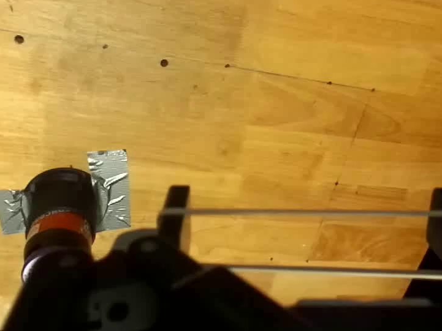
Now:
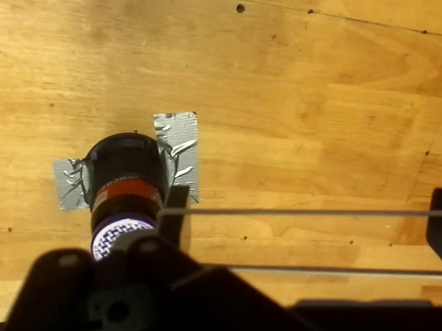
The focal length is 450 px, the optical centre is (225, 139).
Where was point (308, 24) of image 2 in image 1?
[225, 76]
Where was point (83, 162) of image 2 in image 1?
[23, 193]
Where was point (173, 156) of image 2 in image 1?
[105, 187]
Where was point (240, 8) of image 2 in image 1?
[164, 62]
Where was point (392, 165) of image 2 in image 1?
[306, 193]
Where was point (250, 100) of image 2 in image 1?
[176, 139]
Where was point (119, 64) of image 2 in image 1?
[55, 109]
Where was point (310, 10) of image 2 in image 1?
[227, 65]
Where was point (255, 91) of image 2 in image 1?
[180, 132]
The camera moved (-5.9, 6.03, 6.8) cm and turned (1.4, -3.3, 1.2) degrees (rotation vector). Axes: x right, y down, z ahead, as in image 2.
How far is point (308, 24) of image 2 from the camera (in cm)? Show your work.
In image 1: (225, 76)
Lens distortion: small
With the camera's turn undone = (225, 76) rotated by (-1.4, 3.3, -1.2) degrees = (250, 87)
Parallax in y = 87 - 24 = 63 px
Pixels from centre = 87 - 139 = -52 px
Depth = (focal length * move down - pixels from centre * move ahead) / parallax = (450 * 6.03 - (-52) * 6.8) / 63 = (2713.5 - (-353.6)) / 63 = 3067.1 / 63 = 48.7 cm
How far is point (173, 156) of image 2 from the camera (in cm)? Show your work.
In image 1: (105, 187)
Lens distortion: small
With the camera's turn undone = (105, 187) rotated by (-1.4, 3.3, -1.2) degrees = (133, 200)
Parallax in y = 200 - 156 = 44 px
Pixels from centre = 200 - 139 = 61 px
Depth = (focal length * move down - pixels from centre * move ahead) / parallax = (450 * 6.03 - 61 * 6.8) / 44 = (2713.5 - 414.8) / 44 = 2298.7 / 44 = 52.2 cm
